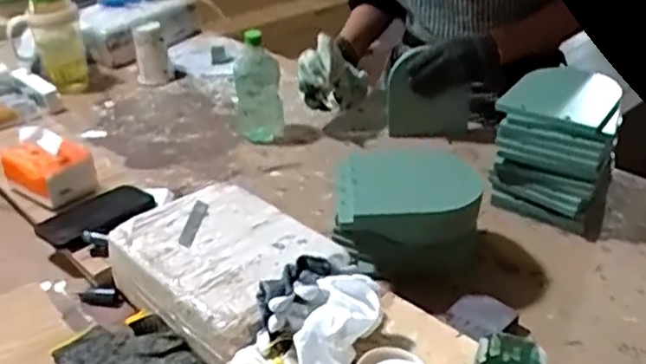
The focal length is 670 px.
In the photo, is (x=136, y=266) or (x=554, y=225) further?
(x=554, y=225)

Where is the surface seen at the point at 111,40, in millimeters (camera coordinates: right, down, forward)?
(-443, -297, 1399)

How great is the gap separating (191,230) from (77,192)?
0.901ft

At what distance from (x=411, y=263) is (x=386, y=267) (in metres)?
0.034

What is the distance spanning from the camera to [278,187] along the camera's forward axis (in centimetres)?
116.8

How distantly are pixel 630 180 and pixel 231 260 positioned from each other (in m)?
0.704

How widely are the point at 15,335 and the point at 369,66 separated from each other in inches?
33.18

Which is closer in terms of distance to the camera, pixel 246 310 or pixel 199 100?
pixel 246 310

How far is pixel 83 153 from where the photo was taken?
1023 mm

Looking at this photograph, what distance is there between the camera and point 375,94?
4.760 ft

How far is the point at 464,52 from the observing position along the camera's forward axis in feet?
3.655

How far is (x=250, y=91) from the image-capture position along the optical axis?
1.194 metres

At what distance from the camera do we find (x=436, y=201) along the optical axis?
2.797ft

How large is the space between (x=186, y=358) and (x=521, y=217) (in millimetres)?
573

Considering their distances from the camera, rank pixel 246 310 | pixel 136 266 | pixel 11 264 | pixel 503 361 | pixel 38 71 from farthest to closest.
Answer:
pixel 38 71
pixel 11 264
pixel 136 266
pixel 246 310
pixel 503 361

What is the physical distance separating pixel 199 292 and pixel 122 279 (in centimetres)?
14.8

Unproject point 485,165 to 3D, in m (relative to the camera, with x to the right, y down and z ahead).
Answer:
(0.279, -0.029, 1.147)

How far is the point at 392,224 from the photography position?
839mm

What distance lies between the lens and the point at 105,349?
79.9 cm

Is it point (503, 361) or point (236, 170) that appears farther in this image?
point (236, 170)

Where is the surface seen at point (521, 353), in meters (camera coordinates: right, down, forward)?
(0.193, 0.166, 0.647)

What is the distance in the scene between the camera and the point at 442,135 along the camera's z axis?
126.7 centimetres

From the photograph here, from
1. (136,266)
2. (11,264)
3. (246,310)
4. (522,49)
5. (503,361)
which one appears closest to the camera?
(503,361)
